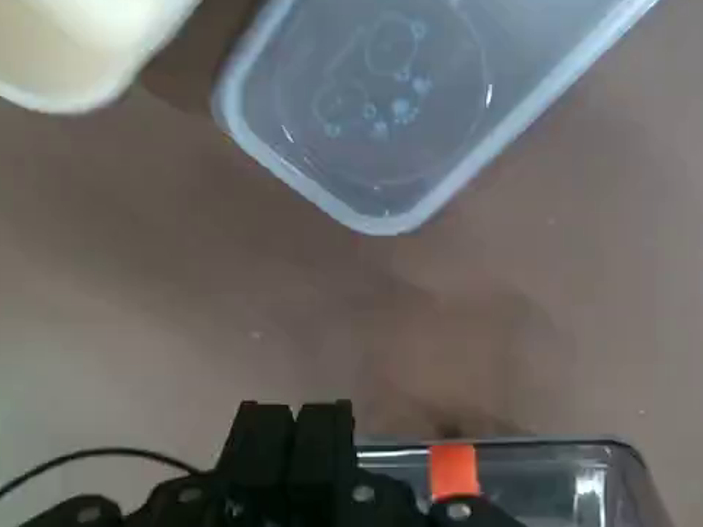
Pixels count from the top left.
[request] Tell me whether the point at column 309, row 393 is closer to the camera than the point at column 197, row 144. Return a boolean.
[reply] false
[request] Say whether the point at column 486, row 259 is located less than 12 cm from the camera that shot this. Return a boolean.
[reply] false
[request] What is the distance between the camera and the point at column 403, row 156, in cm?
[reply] 25.8 cm
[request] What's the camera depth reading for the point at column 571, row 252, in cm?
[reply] 27.9 cm
